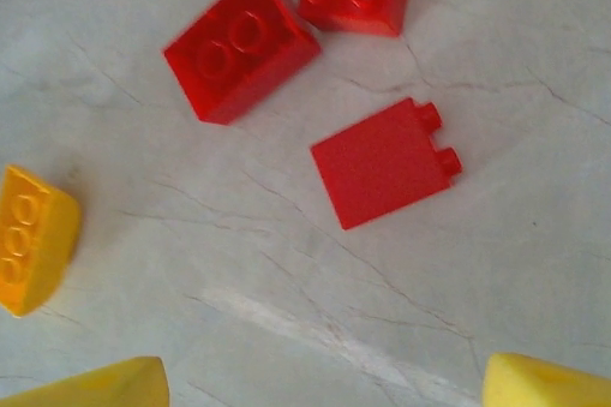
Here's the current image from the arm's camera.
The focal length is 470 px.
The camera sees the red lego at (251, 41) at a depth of 6.4 in.
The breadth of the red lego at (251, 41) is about 1.9 in.
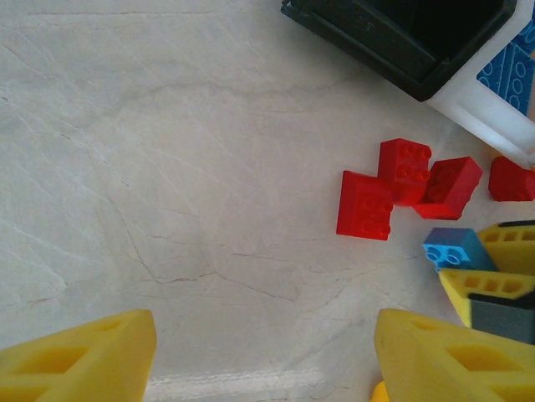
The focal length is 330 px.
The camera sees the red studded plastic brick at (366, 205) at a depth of 9.0 in.
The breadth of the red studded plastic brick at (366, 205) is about 1.4 in.
